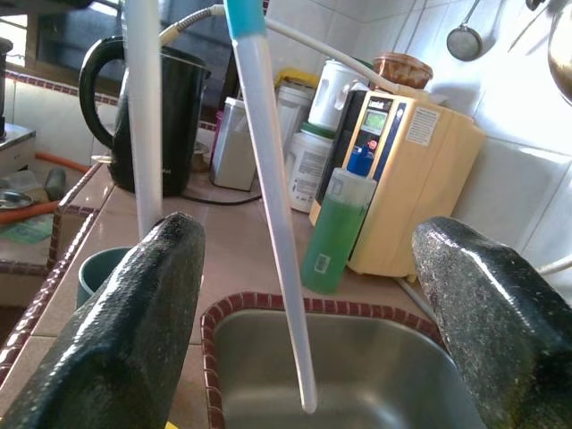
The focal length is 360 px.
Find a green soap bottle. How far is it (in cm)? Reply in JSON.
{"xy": [349, 196], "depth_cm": 46.9}
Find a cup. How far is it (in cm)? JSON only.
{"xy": [96, 268], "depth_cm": 26.0}
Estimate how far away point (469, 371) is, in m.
0.074
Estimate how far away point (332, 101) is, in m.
0.788
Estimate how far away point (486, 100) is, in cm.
59.6
